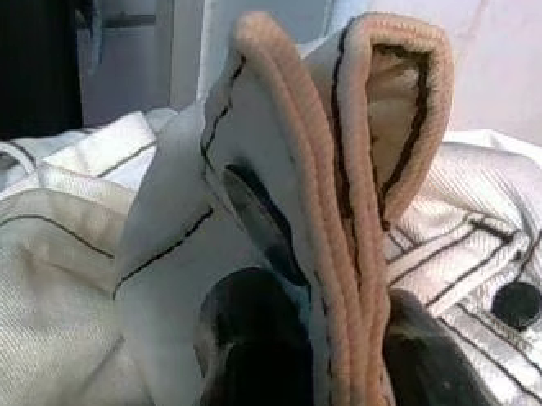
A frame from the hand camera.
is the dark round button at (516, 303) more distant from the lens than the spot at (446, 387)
yep
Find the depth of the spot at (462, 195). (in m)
About 0.117 metres from the camera.
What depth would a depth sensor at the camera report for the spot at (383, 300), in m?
It's roughly 0.067 metres from the lens.
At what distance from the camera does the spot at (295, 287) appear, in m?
It's about 0.072 metres away.
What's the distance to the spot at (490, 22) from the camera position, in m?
Depth: 0.277 metres.
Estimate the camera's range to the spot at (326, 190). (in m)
Approximately 0.064 metres.
